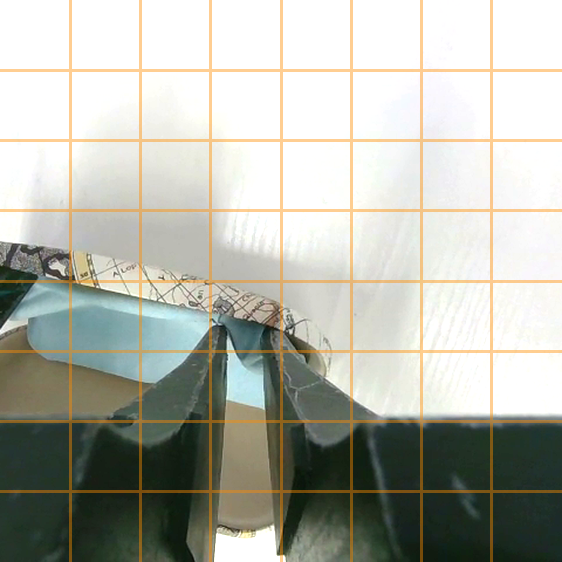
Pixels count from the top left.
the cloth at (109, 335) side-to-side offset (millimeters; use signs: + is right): -59
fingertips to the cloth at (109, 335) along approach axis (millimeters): 25
